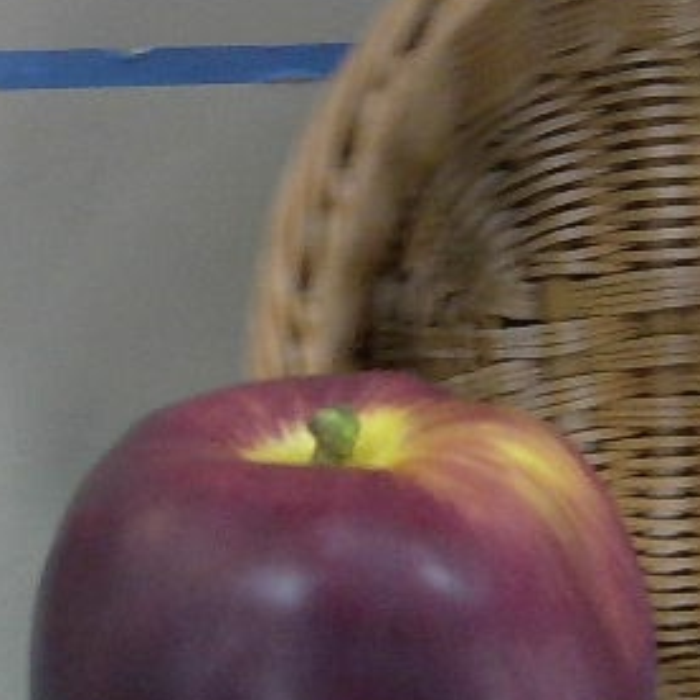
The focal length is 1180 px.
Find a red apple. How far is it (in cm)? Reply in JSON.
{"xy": [346, 622], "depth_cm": 11.8}
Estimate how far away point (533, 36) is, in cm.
28.7
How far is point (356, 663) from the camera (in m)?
0.117
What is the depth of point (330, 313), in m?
0.259
